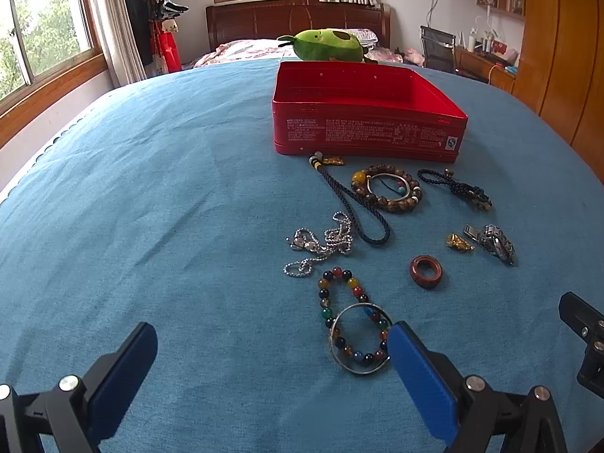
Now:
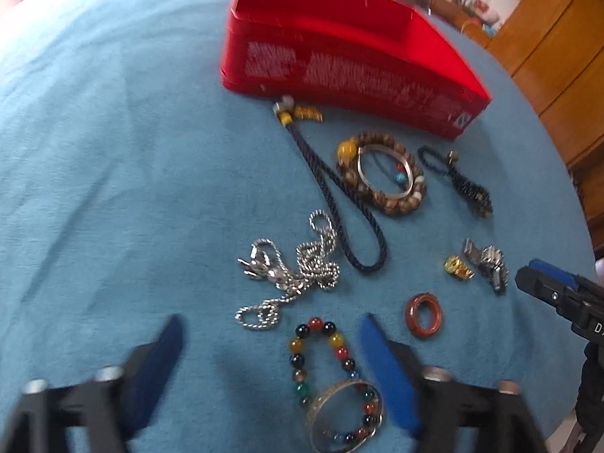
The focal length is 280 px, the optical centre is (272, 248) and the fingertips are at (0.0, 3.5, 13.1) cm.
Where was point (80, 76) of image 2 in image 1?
[176, 147]
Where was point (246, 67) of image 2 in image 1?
[288, 136]
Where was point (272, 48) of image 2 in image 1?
[301, 121]
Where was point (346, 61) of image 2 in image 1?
[351, 120]
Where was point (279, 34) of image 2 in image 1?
[303, 111]
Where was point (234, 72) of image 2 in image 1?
[281, 140]
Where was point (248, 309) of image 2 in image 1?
[292, 264]
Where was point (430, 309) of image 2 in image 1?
[431, 266]
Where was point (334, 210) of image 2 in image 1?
[351, 212]
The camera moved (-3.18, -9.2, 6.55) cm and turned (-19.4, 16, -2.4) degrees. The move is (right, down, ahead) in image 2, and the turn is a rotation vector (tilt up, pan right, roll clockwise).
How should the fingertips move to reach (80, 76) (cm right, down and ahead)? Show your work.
Same point in image 1: (176, 147)
Lens distortion: too large to triangulate
Estimated depth ~ 17.1 cm
Right of the camera ~ -17.4 cm
Down from the camera ~ -15.6 cm
From the fingertips = (right, down, depth) - fingertips = (-17.4, -15.6, 17.1) - (0.0, 3.5, 13.1) = (-17.4, -19.1, 4.0) cm
Would the fingertips close on that exact spot? no
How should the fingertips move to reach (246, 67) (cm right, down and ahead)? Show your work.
Same point in image 1: (288, 136)
Lens distortion: too large to triangulate
Estimated depth ~ 16.6 cm
Right of the camera ~ -1.9 cm
Down from the camera ~ -12.7 cm
From the fingertips = (right, down, depth) - fingertips = (-1.9, -12.7, 16.6) - (0.0, 3.5, 13.1) = (-1.9, -16.2, 3.5) cm
Would the fingertips close on that exact spot? no
